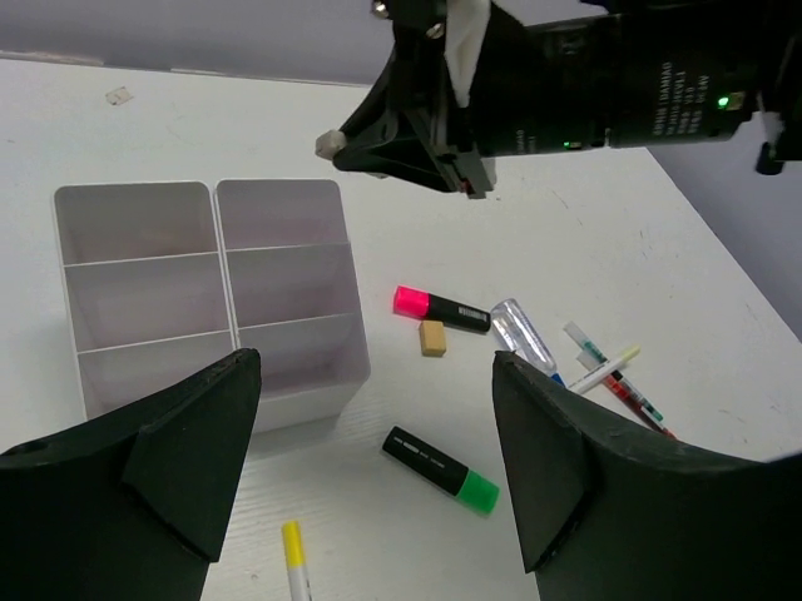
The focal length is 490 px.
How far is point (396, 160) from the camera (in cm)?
28.6
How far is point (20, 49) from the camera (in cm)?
55.8
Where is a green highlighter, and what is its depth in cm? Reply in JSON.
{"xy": [474, 491], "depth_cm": 40.8}
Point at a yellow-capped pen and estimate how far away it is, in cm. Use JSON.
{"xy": [291, 531], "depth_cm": 36.0}
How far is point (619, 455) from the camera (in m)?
0.070
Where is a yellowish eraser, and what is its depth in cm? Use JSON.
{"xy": [432, 332], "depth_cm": 48.8}
